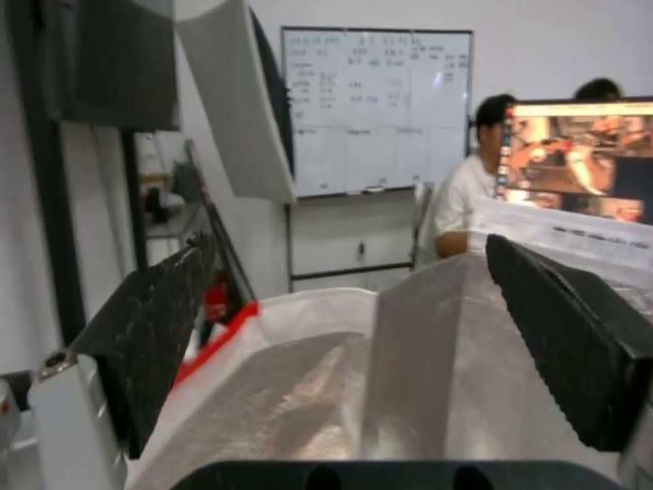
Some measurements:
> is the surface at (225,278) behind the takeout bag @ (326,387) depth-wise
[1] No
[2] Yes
[2] Yes
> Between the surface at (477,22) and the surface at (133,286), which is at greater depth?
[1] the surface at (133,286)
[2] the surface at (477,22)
[2] the surface at (477,22)
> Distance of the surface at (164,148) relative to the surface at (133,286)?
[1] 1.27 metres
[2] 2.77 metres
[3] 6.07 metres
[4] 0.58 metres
[2] 2.77 metres
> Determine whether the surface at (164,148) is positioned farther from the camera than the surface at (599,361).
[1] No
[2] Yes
[2] Yes
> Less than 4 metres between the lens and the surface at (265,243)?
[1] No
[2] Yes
[2] Yes
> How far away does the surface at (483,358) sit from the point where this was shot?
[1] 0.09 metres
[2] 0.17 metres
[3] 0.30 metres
[3] 0.30 metres
